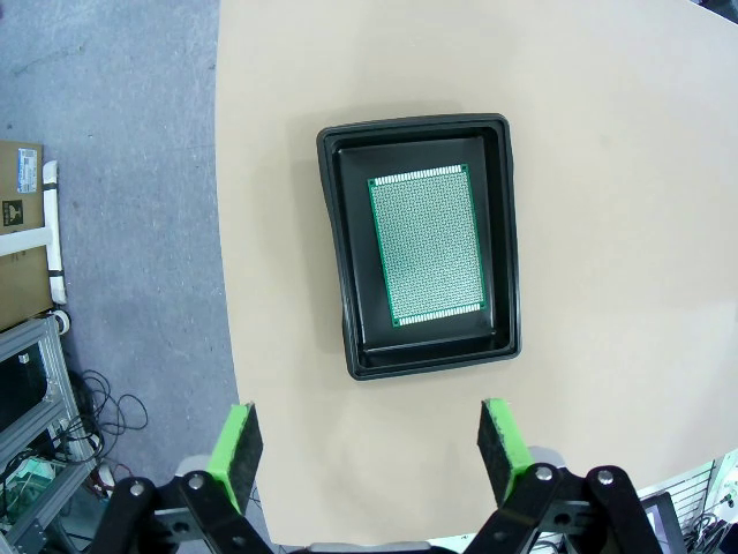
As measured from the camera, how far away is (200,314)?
122.3 cm

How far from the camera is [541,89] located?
304 mm

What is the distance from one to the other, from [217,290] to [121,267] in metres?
0.348

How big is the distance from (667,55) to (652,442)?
1.419ft

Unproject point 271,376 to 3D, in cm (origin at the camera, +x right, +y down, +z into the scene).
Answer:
(-8.4, 8.1, 34.6)

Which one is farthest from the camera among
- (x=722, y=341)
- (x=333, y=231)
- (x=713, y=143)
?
(x=722, y=341)

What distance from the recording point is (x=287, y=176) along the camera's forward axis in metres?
0.311

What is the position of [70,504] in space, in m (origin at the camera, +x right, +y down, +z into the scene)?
(-1.445, 1.075, 1.425)

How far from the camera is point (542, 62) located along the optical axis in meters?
0.299

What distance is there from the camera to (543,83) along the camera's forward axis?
30.3cm

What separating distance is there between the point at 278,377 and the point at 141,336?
3.685ft

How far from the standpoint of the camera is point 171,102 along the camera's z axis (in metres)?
1.079

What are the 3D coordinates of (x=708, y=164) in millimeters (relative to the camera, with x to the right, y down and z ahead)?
(361, -126, 323)

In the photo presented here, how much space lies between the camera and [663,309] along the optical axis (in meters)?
0.353

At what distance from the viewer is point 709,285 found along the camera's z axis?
35.1 cm

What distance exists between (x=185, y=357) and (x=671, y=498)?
54.73 inches

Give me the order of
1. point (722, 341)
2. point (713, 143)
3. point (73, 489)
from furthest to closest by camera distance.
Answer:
1. point (73, 489)
2. point (722, 341)
3. point (713, 143)

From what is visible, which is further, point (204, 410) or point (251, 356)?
point (204, 410)

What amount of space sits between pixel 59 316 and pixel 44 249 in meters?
0.239

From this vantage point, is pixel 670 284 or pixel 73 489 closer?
pixel 670 284

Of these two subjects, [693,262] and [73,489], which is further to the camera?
[73,489]

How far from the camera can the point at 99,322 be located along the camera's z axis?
48.09 inches

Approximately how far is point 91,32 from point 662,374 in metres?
1.708
